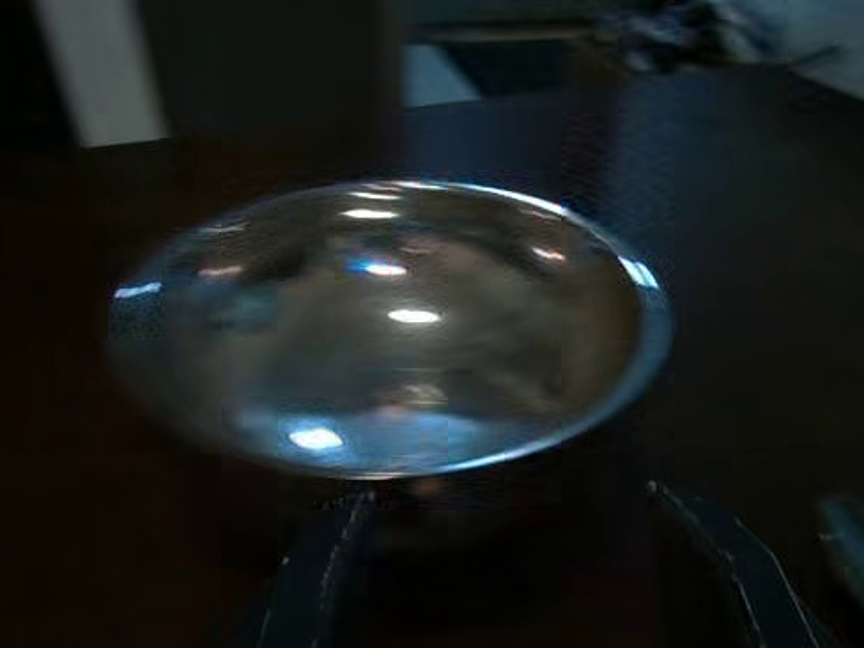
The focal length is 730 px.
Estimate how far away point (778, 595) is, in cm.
7.7
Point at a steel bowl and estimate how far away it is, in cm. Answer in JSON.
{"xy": [386, 328], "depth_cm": 26.4}
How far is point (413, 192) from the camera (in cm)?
27.1
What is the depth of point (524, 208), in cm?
26.3
